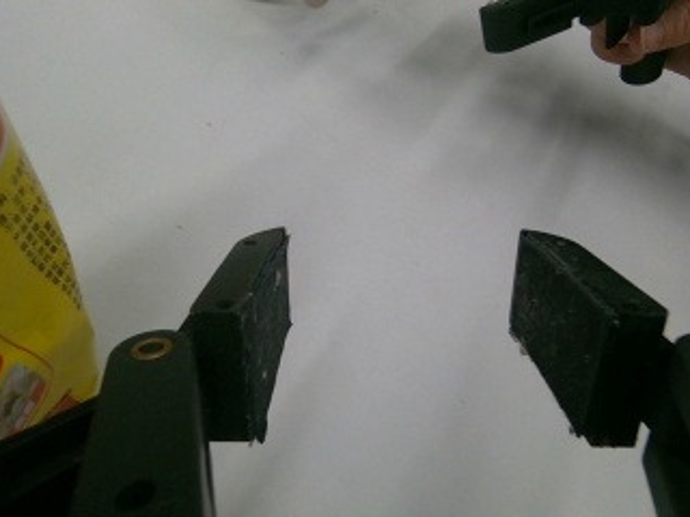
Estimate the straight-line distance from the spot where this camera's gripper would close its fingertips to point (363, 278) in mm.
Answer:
94

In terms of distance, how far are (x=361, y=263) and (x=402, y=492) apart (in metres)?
0.094

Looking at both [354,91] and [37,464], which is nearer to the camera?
[37,464]

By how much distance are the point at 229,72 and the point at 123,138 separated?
70 millimetres

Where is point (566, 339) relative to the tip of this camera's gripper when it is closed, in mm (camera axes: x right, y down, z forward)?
(27, 7, -31)

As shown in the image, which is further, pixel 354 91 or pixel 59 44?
pixel 354 91

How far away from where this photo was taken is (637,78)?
11.93 inches

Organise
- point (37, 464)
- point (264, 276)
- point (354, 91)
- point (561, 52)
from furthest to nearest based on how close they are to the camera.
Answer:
1. point (561, 52)
2. point (354, 91)
3. point (264, 276)
4. point (37, 464)

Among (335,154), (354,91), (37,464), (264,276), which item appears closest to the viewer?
(37,464)

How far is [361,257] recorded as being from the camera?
8.36 inches

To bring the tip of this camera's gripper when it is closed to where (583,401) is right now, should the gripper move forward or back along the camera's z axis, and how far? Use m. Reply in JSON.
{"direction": "back", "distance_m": 0.037}

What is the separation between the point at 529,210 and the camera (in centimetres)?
26.1

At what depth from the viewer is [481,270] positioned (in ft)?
0.755

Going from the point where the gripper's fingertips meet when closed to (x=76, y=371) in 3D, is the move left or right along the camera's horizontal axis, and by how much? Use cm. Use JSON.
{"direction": "left", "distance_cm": 7.9}

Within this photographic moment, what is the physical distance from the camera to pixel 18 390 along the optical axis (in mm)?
93

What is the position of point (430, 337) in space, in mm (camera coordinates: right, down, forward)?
(37, 34, 203)

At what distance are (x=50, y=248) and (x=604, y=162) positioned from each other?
31.9 centimetres

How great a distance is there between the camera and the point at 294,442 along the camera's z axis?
0.165 metres

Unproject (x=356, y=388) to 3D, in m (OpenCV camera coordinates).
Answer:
(0.005, 0.051, 0.181)

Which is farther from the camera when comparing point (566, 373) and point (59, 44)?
point (59, 44)

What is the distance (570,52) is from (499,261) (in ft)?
0.757

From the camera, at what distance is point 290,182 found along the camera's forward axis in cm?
22.1

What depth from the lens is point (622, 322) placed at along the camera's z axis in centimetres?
6.9

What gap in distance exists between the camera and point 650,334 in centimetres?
7.0

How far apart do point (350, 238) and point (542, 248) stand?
129 mm

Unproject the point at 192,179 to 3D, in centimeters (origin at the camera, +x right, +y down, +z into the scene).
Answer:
(-6.6, -3.4, 20.7)

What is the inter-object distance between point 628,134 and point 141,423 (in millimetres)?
374
